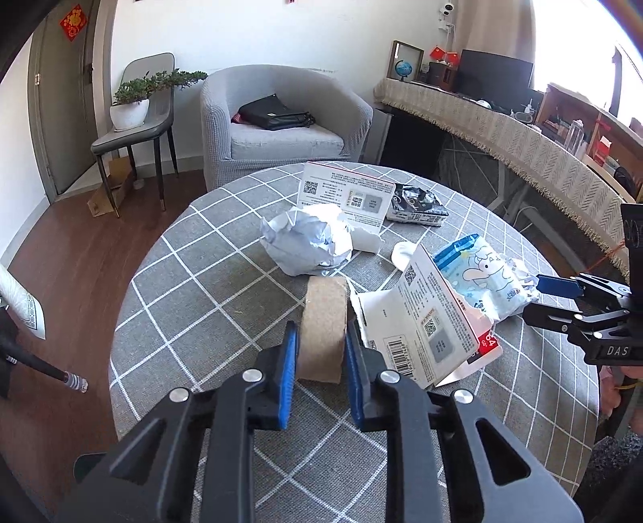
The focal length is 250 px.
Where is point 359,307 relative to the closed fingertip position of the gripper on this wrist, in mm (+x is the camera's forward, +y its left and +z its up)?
(28, -26, 8)

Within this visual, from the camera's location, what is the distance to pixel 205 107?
646mm

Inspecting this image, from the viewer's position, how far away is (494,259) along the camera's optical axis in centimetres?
15.6

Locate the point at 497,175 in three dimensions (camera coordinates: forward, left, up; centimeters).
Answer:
(106.3, -101.0, 51.7)

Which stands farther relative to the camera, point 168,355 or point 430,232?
point 430,232

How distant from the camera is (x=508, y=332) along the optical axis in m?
0.156

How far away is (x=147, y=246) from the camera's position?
873mm

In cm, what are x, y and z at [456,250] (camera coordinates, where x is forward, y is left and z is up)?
(17.5, -10.9, 1.3)

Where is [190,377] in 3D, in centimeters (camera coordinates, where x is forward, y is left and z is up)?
(10.8, 6.8, -5.9)

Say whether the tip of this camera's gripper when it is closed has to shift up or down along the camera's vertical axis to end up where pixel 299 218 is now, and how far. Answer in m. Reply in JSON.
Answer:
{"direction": "up", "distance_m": 0.063}

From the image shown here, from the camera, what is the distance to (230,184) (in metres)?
0.243

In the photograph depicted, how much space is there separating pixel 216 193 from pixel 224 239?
0.072 metres

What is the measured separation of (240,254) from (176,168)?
58.70 inches

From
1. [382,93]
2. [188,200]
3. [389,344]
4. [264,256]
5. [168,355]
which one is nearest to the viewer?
[168,355]

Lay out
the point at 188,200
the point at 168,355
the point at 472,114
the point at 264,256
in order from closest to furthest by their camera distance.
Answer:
the point at 168,355, the point at 264,256, the point at 472,114, the point at 188,200

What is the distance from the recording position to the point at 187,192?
1188mm

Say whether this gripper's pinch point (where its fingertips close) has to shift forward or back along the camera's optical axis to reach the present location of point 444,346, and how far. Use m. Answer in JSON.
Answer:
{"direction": "back", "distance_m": 0.021}

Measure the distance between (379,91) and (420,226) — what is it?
1546 millimetres

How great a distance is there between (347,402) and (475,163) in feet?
5.279

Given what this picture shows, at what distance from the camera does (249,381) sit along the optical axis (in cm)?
7.3

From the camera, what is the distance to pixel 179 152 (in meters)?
1.243

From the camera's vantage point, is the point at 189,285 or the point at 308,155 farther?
the point at 308,155

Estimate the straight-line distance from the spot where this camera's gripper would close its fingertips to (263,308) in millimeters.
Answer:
40

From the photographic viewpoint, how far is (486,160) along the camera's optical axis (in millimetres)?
1124

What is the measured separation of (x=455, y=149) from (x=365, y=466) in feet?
5.800

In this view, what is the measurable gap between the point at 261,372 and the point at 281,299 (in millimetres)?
79

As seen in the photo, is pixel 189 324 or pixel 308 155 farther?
pixel 308 155
